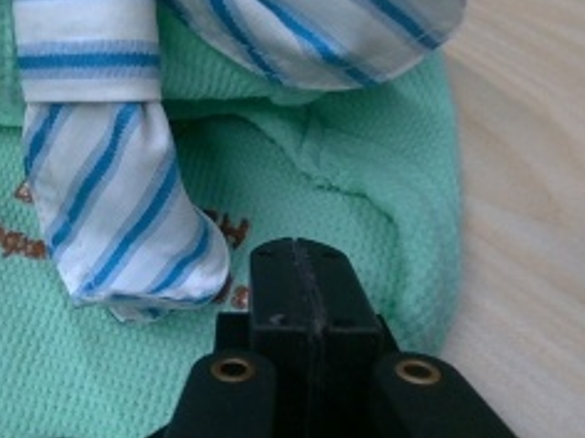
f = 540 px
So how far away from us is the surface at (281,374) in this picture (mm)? It's 72 mm away.
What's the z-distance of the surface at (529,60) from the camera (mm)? Close to 164 mm.
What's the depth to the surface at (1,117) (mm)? Maybe 153 mm.
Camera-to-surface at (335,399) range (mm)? That's 72 mm.
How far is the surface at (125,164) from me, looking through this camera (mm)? Depth: 102 mm.
